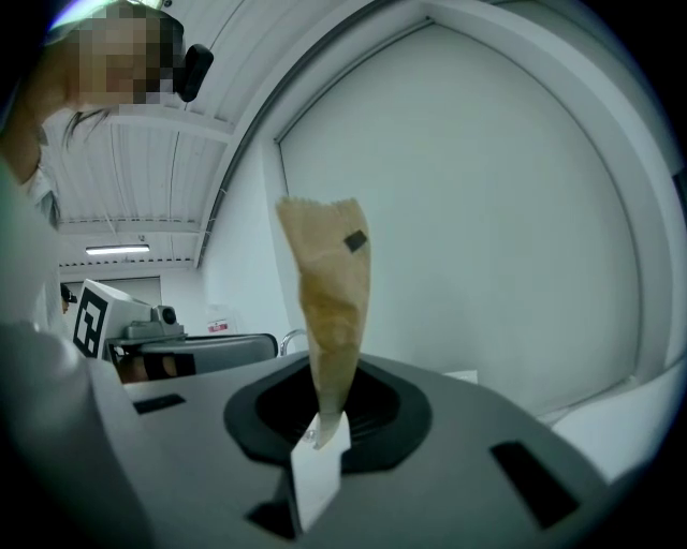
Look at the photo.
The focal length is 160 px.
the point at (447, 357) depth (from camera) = 50.5 centimeters.
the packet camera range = 6.2 centimeters.
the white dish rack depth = No white dish rack in view.
